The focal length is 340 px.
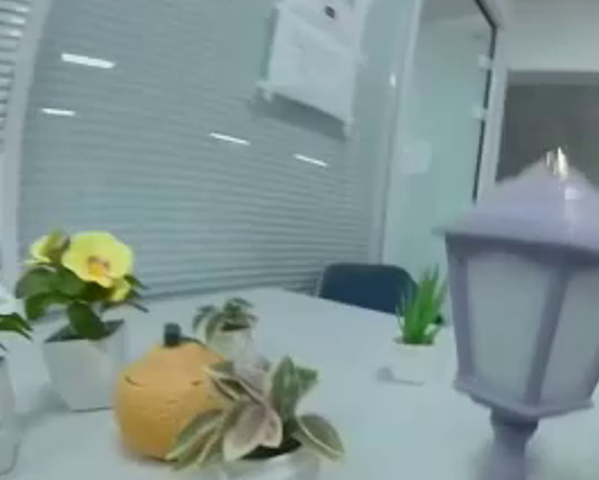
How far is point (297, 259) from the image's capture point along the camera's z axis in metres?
1.067

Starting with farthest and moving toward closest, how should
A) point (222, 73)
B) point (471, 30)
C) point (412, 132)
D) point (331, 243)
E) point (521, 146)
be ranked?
point (521, 146), point (471, 30), point (412, 132), point (331, 243), point (222, 73)

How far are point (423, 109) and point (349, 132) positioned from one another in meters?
0.598

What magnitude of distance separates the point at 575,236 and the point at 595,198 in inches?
1.00

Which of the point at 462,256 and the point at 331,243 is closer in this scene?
the point at 462,256

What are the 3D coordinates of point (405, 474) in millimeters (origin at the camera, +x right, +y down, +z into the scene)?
(60, 160, 193)

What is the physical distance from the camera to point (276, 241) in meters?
1.017

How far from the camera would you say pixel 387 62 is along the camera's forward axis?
4.114ft

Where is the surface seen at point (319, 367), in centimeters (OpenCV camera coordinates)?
(1.7, 15.0, 40.3)

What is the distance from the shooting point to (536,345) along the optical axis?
7.4 cm

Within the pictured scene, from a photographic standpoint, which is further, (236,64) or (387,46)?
(387,46)

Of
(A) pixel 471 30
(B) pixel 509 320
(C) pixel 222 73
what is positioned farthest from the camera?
(A) pixel 471 30

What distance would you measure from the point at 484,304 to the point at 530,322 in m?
0.016

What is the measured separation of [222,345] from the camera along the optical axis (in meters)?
0.405

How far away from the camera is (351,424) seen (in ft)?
0.880

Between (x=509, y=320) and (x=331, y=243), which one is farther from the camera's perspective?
(x=331, y=243)

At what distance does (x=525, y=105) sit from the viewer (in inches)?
94.91

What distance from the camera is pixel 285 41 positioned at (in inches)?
38.07

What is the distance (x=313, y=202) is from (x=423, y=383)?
807 millimetres

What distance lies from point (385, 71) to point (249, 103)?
23.08 inches

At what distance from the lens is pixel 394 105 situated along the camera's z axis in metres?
1.297

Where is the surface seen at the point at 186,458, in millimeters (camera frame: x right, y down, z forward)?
(-65, 101, 160)

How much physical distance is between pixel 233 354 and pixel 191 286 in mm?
489
